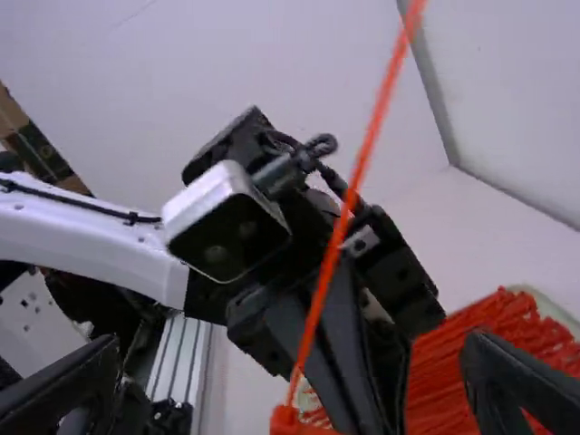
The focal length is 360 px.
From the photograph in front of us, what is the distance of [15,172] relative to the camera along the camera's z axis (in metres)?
0.30

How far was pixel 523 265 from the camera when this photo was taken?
540mm

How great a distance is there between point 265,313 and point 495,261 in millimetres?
532

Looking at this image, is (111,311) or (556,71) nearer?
(556,71)

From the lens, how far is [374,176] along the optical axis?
0.86 m

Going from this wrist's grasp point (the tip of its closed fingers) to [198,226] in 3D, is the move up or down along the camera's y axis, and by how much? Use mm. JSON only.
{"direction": "up", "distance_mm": 33}

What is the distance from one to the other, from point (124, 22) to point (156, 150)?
251 mm

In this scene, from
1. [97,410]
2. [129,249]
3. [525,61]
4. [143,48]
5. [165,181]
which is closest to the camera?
[97,410]

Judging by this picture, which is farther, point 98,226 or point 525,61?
point 525,61

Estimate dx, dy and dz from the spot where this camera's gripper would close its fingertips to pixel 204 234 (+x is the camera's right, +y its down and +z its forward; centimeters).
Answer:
(-3.5, -3.0, 4.5)

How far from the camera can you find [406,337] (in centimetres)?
18.0

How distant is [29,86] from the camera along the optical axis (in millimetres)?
701

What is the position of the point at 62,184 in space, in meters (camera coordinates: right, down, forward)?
(-1.674, -0.273, 2.575)

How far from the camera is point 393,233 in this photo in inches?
6.91

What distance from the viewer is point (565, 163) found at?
1.769ft

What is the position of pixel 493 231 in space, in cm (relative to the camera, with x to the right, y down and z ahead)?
(36.0, 1.8, 62.9)

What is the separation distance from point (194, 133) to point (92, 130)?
0.693ft

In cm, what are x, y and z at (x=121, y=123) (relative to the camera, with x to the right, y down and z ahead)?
(-35.8, -20.7, 74.7)

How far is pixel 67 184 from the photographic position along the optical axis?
8.455 ft

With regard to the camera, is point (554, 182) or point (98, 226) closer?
point (98, 226)

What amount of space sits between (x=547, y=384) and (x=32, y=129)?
119.88 inches

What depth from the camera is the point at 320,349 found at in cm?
14.2

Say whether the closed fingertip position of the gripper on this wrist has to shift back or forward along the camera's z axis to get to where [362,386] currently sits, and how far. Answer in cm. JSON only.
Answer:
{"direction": "forward", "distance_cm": 3.0}

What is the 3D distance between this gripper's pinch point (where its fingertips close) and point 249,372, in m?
0.58

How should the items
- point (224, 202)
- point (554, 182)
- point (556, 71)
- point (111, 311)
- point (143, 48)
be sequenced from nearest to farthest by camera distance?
point (224, 202) → point (556, 71) → point (554, 182) → point (143, 48) → point (111, 311)

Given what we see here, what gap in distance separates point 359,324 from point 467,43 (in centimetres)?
67.1

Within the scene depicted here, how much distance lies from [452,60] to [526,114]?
20.4cm
